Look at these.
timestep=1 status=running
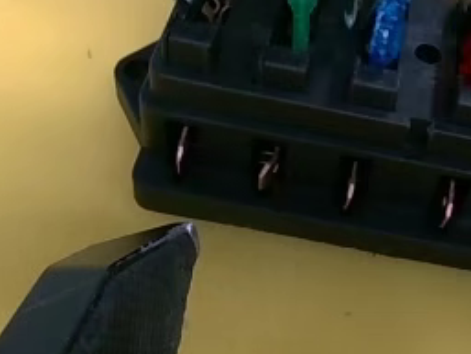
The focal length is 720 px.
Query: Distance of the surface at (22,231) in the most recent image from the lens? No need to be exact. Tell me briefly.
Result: Its depth is about 13 cm.
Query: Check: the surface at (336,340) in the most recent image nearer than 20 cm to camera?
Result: yes
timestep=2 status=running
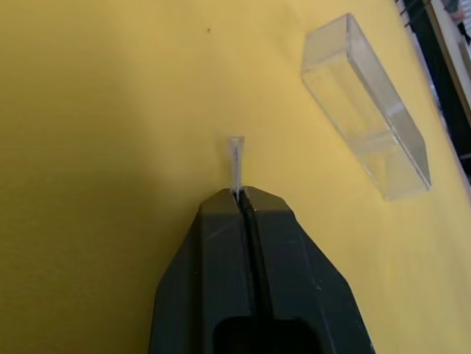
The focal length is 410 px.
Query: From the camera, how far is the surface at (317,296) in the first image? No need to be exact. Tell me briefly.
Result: 13 cm from the camera.
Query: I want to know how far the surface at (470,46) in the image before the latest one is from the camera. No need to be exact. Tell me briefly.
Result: I'd say 12 cm.
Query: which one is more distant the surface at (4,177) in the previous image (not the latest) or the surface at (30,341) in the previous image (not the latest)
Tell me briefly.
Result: The surface at (4,177) in the previous image (not the latest) is the more distant one.
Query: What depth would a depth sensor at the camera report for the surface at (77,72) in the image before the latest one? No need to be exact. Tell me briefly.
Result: It's about 16 cm away.
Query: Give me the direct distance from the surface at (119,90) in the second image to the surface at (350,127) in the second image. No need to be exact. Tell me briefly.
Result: I get 13 cm.
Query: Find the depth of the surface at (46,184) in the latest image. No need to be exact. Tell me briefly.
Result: 7 cm.
